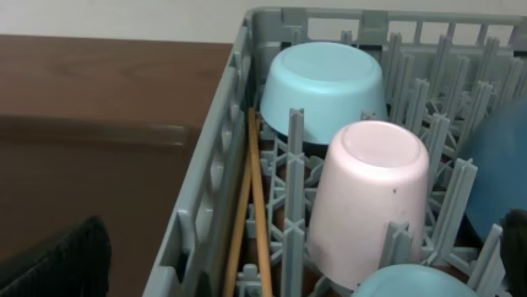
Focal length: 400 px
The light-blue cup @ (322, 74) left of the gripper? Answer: Nope
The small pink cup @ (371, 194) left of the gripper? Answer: Nope
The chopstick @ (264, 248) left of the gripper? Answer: Yep
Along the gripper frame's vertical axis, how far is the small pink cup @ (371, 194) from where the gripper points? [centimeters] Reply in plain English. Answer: For the arm to point straight at the small pink cup @ (371, 194), its up/down shift in the tool frame is 6.0 cm down.
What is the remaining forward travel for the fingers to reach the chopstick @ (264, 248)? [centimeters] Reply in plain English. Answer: Looking down the gripper's axis, the fingertips are behind the chopstick @ (264, 248) by 12.9 cm.
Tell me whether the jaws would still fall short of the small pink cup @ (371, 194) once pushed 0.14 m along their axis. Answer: Nope
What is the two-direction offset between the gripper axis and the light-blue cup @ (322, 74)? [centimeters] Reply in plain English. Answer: In the gripper's frame, pointing the fingers straight at the light-blue cup @ (322, 74) calls for a shift of 2.0 cm to the right and 4.5 cm down.
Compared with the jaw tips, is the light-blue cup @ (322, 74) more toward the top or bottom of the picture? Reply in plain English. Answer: The light-blue cup @ (322, 74) is nearer the top of the picture than the jaw tips.
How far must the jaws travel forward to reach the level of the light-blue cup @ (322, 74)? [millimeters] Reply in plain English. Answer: The approach depth from the fingertips to the light-blue cup @ (322, 74) is about 237 mm.
